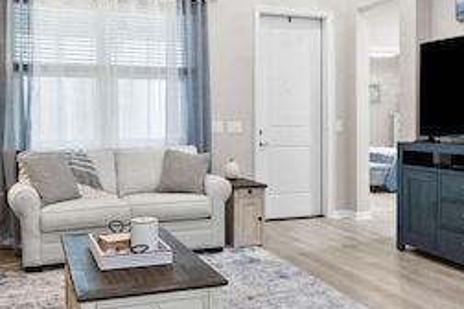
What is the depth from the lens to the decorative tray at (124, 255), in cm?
234.4
